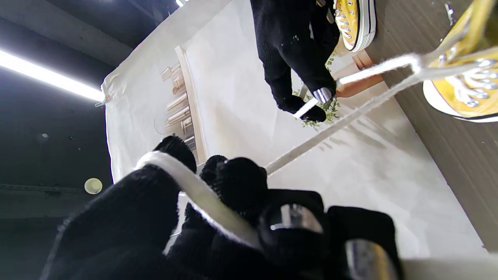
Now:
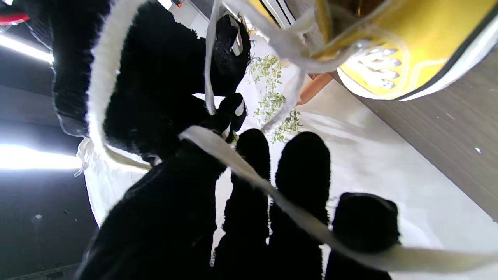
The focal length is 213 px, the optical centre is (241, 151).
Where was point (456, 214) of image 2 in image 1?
[453, 232]
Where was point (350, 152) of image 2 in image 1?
[375, 154]
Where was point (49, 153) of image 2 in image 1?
[66, 76]
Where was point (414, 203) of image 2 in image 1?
[419, 214]
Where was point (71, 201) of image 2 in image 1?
[77, 129]
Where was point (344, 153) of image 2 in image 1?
[369, 153]
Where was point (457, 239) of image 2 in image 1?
[446, 253]
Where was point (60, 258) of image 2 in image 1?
[58, 179]
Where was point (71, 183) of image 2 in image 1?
[79, 112]
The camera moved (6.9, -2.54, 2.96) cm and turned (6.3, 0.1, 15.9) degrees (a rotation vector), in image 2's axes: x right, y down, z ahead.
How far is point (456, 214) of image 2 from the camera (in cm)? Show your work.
Same point in image 1: (453, 232)
Lens distortion: too large to triangulate
Estimated depth ≈ 34.7 cm
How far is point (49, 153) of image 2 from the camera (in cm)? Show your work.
Same point in image 1: (66, 76)
Lens distortion: small
With the camera's turn undone = (66, 76) rotated by (-6.3, -0.1, -15.9) degrees = (58, 150)
Disparity in x = 58 − 49 = 9 px, too small to triangulate
Estimated depth ≈ 209.8 cm
